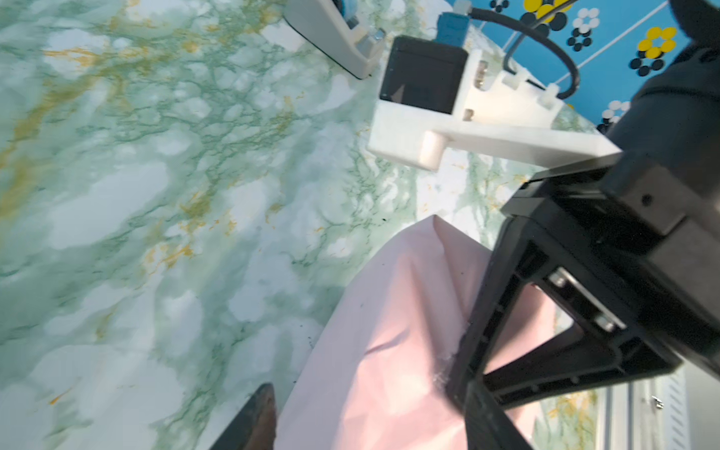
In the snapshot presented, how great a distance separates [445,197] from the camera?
1.255 ft

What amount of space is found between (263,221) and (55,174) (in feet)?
0.483

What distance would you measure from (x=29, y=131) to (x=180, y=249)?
134mm

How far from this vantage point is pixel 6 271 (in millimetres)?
214

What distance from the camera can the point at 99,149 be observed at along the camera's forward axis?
10.29 inches

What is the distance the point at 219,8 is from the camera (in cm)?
36.0

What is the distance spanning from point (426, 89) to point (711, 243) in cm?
9.5

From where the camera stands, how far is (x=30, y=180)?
0.237 m

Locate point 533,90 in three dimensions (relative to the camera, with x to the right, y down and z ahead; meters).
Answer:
(0.073, -0.053, 0.139)

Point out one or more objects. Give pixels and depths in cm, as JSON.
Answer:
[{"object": "pink sheet", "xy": [387, 395], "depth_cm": 13.7}]

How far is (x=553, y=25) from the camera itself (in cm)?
56.0

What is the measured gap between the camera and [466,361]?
142 mm

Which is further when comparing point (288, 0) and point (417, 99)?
point (288, 0)

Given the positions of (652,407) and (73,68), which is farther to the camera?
(652,407)

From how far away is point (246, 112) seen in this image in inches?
12.76

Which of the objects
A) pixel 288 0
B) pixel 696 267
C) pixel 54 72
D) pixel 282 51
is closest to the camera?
pixel 696 267

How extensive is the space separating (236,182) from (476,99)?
0.726 ft

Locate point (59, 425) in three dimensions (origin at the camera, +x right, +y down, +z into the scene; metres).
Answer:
(-0.169, 0.105, 0.198)
